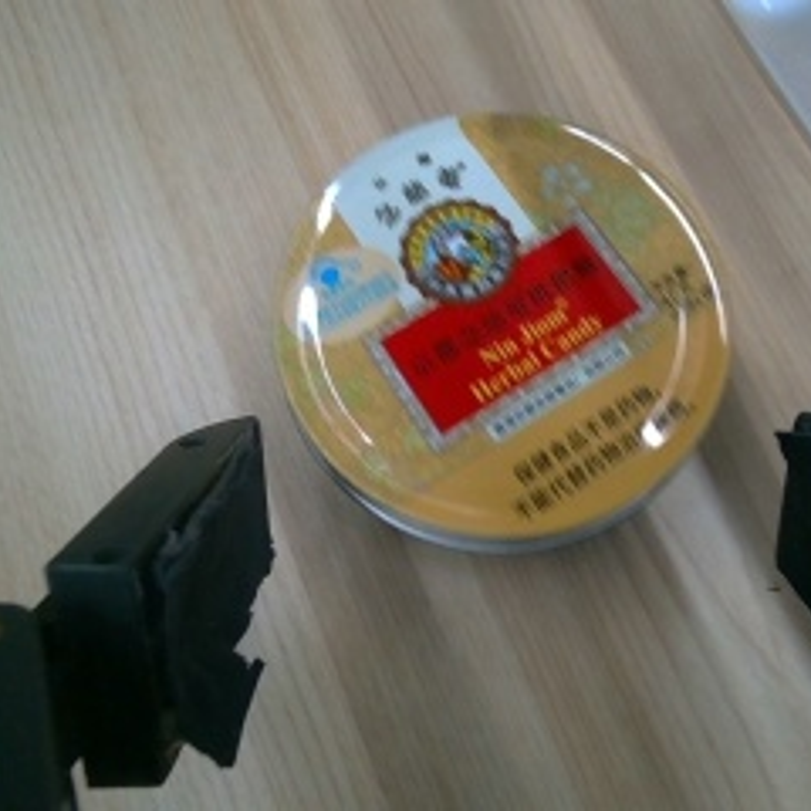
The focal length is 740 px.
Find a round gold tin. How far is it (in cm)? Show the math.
Position in the image: (505, 353)
Opposite edges: (342, 174), (653, 484)
Apparent span = √((653 − 342)² + (484 − 174)²) = 439 px
Physical span ≈ 6.8 cm
Depth = focal length × physical span ÷ apparent span = 740 × 6.8 ÷ 439 = 11.5 cm
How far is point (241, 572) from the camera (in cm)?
8.3
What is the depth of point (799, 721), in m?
0.12
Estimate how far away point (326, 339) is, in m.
0.11
